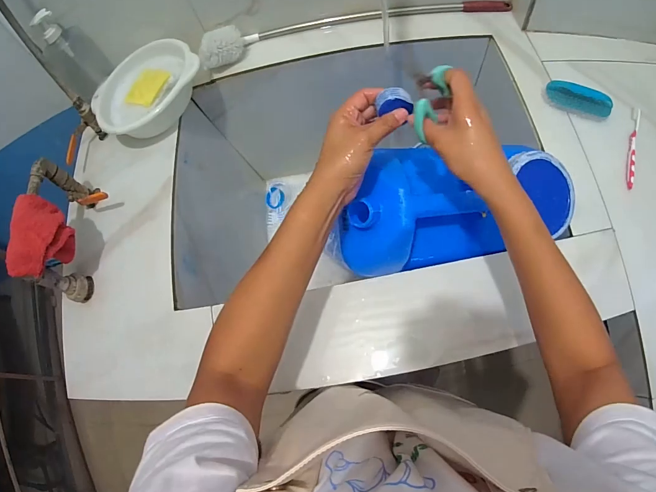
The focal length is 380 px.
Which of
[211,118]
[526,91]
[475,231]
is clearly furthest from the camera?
[211,118]

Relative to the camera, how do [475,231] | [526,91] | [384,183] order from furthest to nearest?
[526,91]
[475,231]
[384,183]

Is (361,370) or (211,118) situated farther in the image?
(211,118)

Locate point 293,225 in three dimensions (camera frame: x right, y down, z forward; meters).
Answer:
(-0.032, -0.019, 0.361)

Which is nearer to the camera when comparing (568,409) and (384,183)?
(568,409)

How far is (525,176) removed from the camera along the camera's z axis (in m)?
0.433

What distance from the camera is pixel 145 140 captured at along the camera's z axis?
2.063 feet

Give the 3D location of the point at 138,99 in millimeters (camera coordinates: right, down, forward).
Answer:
(-356, -260, 602)

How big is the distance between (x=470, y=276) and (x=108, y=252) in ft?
1.860

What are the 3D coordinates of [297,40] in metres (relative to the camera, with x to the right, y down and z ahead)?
(-0.070, -0.380, 0.640)

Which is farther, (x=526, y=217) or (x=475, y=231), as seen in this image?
(x=475, y=231)

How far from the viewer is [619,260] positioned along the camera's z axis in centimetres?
43.9

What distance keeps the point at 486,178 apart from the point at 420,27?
0.446 meters

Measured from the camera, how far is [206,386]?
0.314 metres

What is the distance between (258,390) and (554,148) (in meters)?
0.533

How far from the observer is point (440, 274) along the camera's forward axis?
483 millimetres

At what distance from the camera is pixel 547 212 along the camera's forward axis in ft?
1.448

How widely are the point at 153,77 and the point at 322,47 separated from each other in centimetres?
31.6

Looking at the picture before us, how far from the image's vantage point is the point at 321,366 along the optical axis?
475 mm

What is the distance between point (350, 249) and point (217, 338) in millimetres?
196

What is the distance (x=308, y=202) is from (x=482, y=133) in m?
0.175

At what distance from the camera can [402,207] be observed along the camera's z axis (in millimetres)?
427

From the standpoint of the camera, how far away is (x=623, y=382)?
0.246 m
